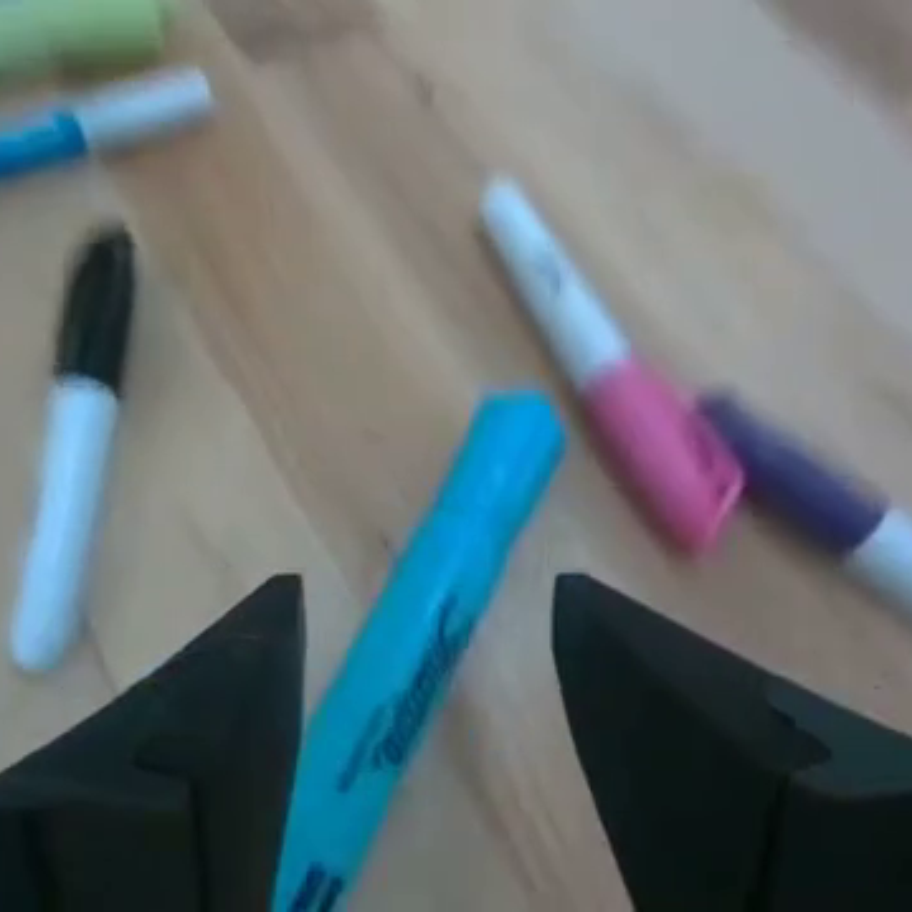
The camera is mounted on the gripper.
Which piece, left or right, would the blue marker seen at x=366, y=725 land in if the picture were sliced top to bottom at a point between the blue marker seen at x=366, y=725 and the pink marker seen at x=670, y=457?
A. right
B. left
B
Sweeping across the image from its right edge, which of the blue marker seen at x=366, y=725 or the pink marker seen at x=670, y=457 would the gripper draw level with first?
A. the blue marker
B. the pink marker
B
